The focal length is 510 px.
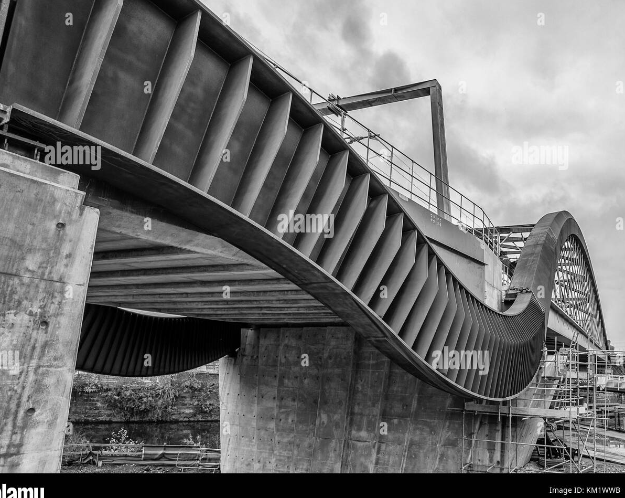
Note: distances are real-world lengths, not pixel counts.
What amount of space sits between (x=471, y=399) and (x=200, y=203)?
449 inches

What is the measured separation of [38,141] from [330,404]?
44.4ft

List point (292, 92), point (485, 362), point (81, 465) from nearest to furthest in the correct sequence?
point (292, 92), point (485, 362), point (81, 465)

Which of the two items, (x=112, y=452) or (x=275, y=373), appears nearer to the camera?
(x=275, y=373)

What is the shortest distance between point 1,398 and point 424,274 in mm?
8370

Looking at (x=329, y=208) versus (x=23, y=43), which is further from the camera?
(x=329, y=208)

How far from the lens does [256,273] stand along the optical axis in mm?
9487

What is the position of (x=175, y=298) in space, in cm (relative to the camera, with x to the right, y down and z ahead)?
(-331, 119, 1232)

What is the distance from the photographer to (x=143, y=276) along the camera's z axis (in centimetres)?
989

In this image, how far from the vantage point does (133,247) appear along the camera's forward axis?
8.22 meters

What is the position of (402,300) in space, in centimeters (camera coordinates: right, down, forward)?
(181, 105, 1036)

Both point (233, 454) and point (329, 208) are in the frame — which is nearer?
point (329, 208)

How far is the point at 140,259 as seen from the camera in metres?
8.57

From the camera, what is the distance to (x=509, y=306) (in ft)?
63.7

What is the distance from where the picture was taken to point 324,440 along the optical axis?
16085mm

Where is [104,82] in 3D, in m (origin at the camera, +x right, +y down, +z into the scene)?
(-2.11, -1.69, 5.17)

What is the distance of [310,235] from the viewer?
8.04 meters

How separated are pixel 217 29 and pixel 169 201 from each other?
6.88 feet

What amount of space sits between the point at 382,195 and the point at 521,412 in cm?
1018

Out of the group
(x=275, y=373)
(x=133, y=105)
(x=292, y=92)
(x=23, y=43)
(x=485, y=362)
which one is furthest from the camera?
(x=275, y=373)

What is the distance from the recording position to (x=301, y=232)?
7.97 metres

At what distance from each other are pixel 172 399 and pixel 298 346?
75.1ft

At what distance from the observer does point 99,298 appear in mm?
13147
